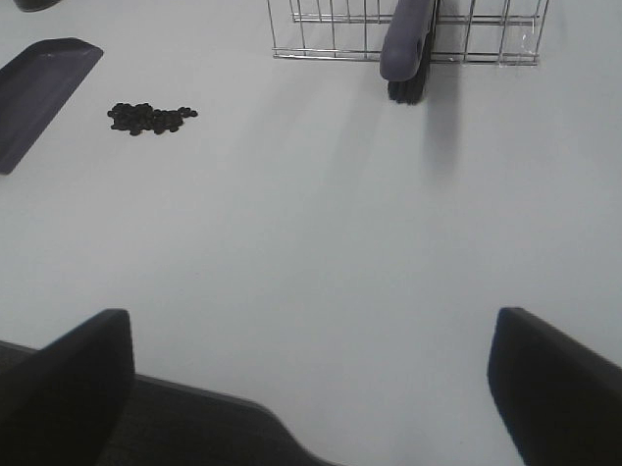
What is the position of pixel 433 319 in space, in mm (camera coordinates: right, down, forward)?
(89, 63, 363)

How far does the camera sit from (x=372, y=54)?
571 millimetres

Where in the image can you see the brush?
(409, 41)

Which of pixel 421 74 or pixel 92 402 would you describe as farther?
pixel 421 74

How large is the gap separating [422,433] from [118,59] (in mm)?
553

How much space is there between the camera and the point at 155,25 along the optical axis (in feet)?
2.151

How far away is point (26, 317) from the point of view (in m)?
0.402

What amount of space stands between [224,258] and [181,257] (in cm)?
3.8

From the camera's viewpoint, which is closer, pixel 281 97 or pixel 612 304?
pixel 612 304

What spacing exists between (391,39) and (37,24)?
0.581 metres

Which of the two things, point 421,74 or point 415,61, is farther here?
point 421,74

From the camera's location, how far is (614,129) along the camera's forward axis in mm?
457

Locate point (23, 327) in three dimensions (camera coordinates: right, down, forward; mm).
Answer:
(-229, 75, 397)

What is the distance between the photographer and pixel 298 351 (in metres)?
0.359

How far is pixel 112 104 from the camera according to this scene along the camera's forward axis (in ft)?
1.839

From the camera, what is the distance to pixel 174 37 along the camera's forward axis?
63.4 cm

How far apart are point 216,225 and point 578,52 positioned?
0.430 metres

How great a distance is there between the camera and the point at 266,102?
0.535m
